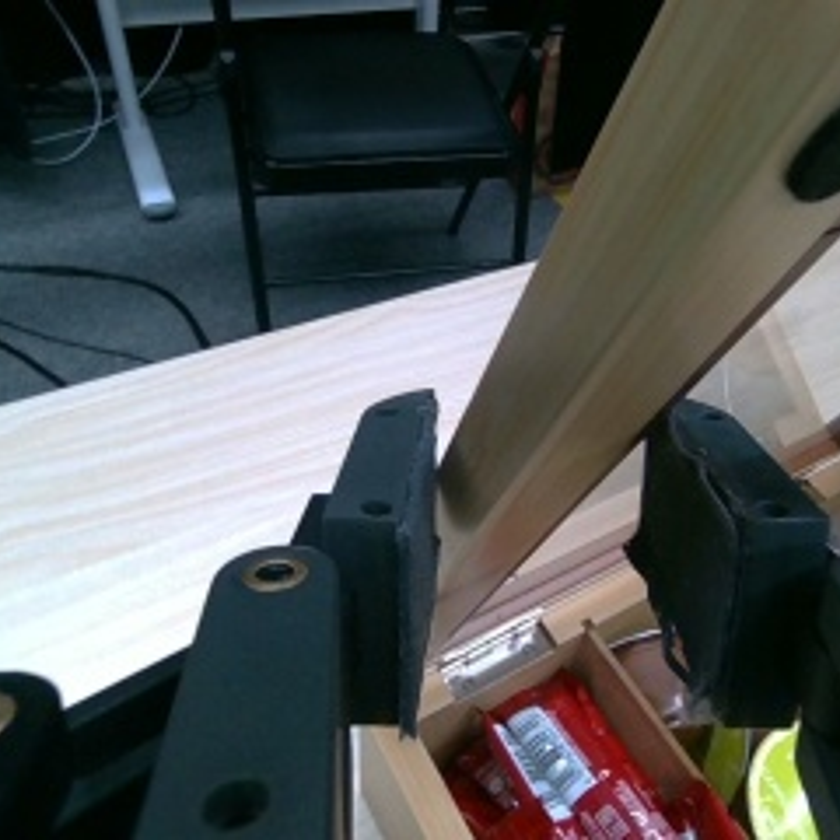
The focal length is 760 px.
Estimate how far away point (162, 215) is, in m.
1.568
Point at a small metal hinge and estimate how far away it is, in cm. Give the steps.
Position in the image: (519, 642)
Edges: (445, 682), (545, 632)
Span in pixels = sqrt((545 - 445)^2 + (682 - 632)^2) = 112 px
Actual span ≈ 3.7 cm
Distance from the camera = focal length * actual span / span in pixels = 760 * 3.7 / 112 = 25.1 cm
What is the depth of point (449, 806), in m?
0.211
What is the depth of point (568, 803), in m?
0.225
